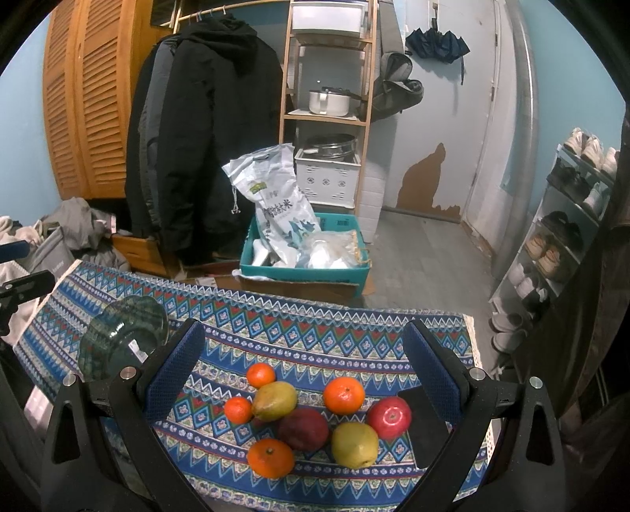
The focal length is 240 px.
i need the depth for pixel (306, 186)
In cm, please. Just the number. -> 81.5
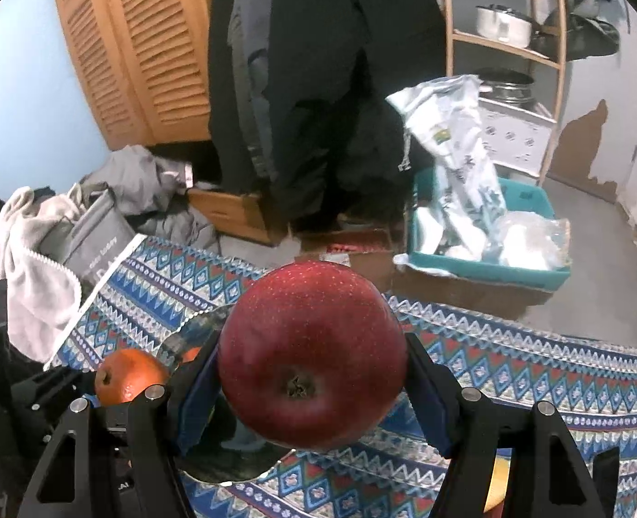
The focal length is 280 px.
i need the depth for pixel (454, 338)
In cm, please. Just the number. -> 33.1
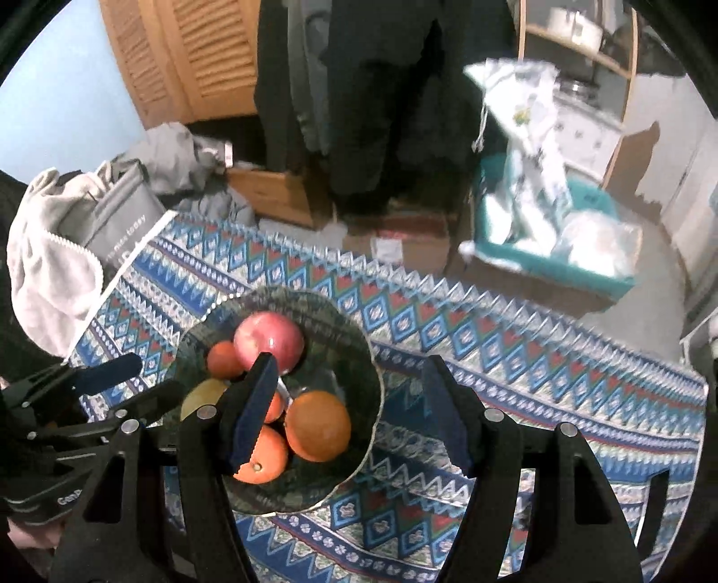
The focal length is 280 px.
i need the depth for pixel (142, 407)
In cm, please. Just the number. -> 10.6
